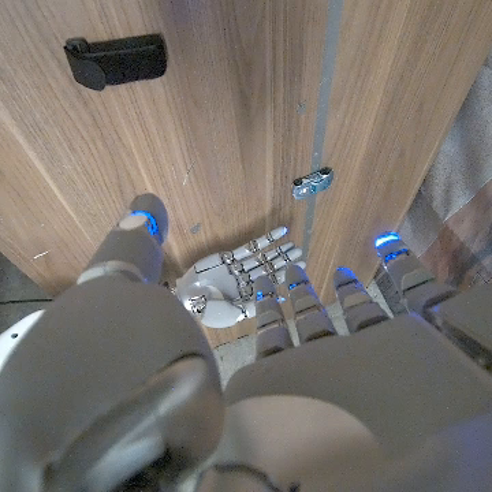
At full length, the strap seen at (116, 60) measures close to 8.7 centimetres.
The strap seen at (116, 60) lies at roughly 27.0 centimetres from the camera.
